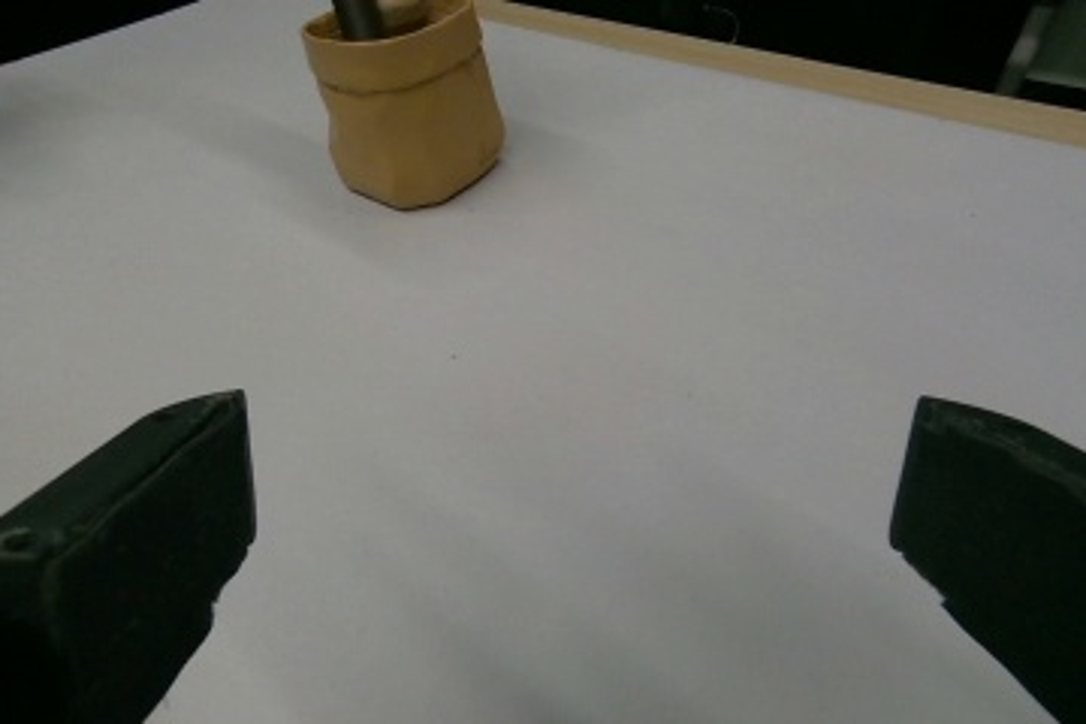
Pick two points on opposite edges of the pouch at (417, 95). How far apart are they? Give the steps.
True size ≈ 7.6 cm
Edge pixels: (329, 116), (490, 78)
Apparent size = √((490 − 329)² + (116 − 78)²) = 165 px
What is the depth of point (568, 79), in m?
0.40
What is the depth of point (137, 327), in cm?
26.8
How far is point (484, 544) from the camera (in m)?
0.18
